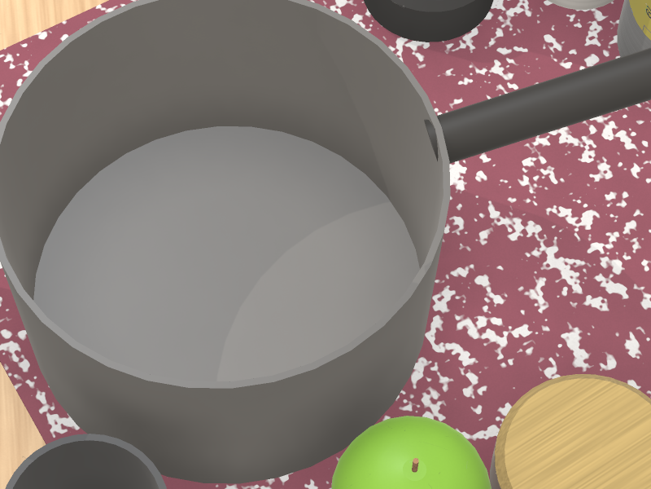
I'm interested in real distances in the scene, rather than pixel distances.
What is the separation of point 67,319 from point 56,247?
0.132ft

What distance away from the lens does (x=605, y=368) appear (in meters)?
0.896

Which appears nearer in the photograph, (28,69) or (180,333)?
(180,333)

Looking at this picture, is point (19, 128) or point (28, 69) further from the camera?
point (28, 69)

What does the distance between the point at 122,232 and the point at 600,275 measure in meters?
0.235

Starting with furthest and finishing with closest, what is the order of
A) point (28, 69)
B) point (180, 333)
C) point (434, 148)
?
point (28, 69)
point (180, 333)
point (434, 148)

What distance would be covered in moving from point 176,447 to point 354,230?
15.7 centimetres

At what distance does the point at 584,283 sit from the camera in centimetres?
91.8

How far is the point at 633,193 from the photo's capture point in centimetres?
94.2

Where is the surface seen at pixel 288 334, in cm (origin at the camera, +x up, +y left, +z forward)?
(-4.3, 1.8, 89.9)

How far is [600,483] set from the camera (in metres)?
0.832

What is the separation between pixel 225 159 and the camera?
0.944 metres

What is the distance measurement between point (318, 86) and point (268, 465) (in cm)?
18.5

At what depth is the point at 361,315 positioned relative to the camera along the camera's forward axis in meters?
0.904

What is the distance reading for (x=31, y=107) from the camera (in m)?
0.845

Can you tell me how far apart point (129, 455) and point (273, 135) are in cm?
21.9

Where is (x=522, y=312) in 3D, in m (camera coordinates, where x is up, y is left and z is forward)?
(-0.033, -0.095, 0.910)

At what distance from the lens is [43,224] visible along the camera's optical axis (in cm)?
91.0

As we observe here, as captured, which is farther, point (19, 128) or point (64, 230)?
point (64, 230)

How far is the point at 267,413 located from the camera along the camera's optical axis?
2.610 feet

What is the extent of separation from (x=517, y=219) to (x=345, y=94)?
4.36 inches

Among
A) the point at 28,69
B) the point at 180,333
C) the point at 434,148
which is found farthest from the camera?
the point at 28,69

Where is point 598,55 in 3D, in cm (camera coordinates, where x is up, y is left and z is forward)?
(9.9, -14.2, 98.1)
